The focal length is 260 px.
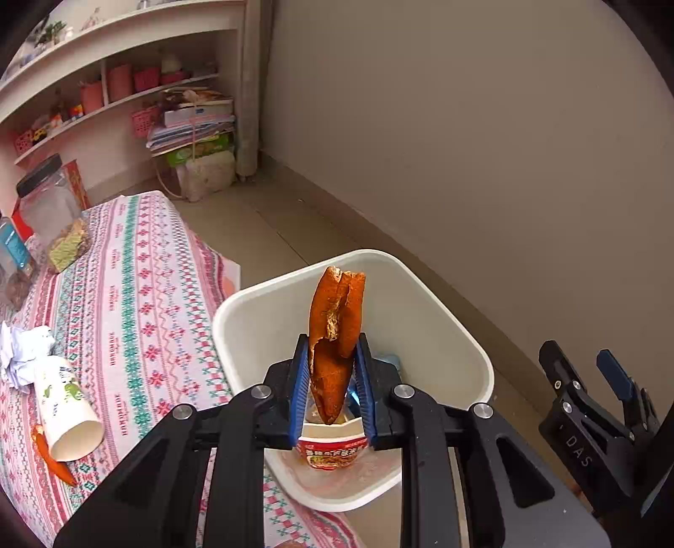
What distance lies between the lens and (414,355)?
30.9 centimetres

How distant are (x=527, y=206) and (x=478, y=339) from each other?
30.9 centimetres

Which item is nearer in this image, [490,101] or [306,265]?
[490,101]

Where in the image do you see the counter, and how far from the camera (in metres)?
[139, 295], 0.231 metres

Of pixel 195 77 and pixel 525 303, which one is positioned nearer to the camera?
pixel 525 303

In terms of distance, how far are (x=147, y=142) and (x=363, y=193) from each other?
74.3 centimetres

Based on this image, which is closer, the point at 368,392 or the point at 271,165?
the point at 368,392

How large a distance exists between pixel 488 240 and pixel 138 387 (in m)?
0.554

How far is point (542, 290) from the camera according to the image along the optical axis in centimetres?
35.5

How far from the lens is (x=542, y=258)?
1.111 ft

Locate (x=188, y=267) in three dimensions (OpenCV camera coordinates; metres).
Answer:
(-0.170, -0.013, 0.271)

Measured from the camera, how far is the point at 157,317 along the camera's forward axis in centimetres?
21.7

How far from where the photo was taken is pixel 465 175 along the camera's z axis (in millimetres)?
405

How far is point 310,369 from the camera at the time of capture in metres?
0.102

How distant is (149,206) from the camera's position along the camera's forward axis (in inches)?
13.77

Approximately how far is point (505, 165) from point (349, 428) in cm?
47.6

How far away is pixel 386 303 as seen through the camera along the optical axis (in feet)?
1.062

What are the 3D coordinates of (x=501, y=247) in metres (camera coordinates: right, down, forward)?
(0.311, -0.058, 0.402)
